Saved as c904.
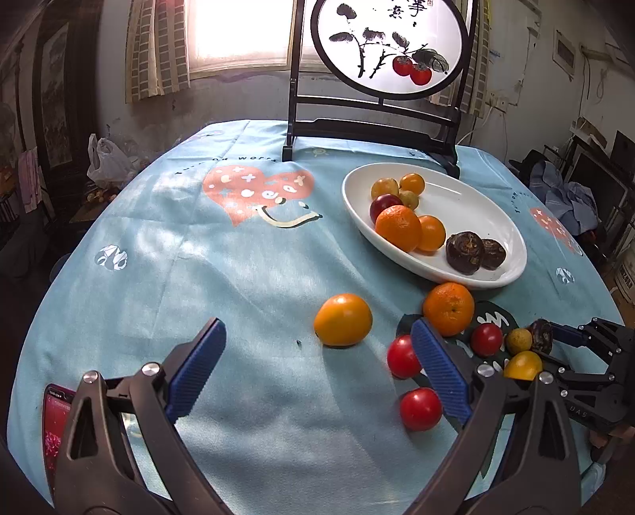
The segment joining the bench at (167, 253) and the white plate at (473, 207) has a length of 42.7 cm.
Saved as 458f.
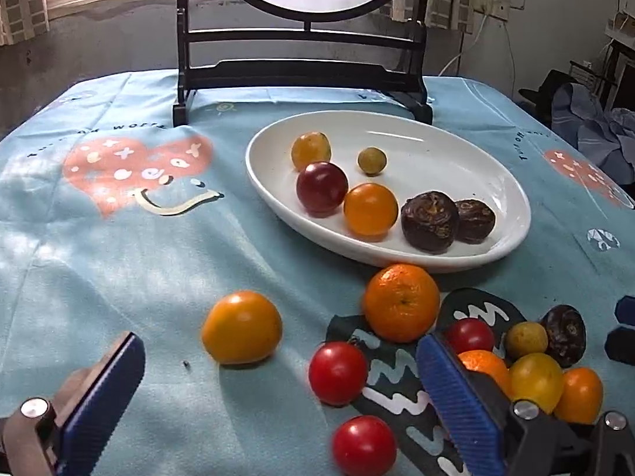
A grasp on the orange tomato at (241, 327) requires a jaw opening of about 4.3 cm.
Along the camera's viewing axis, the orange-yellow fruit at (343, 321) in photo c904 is 15.9 cm out.
